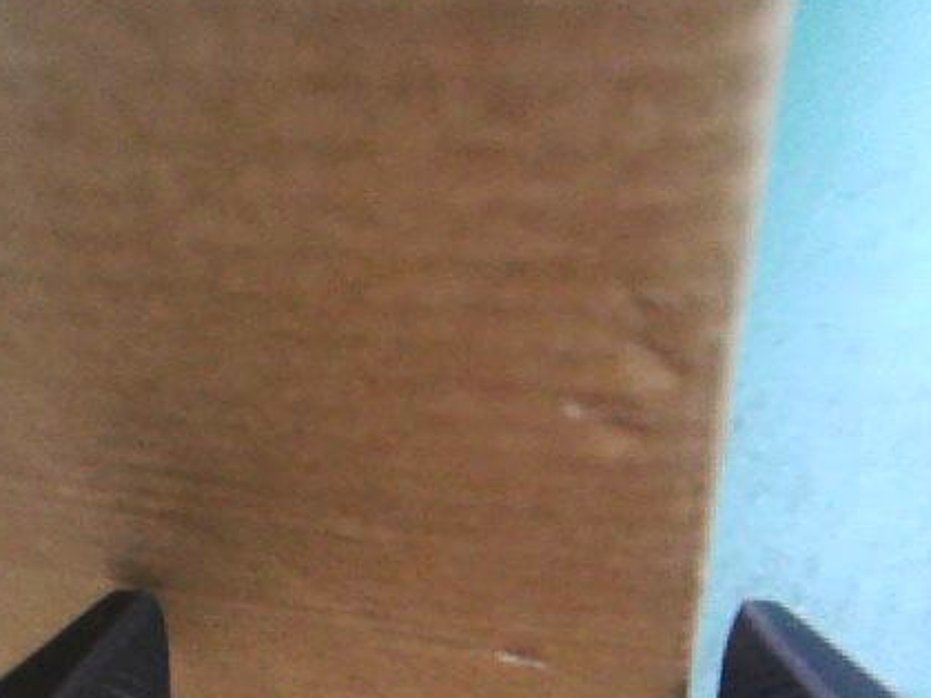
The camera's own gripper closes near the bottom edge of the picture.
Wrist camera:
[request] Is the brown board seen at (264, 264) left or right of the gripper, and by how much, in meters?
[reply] 0.013 meters to the left
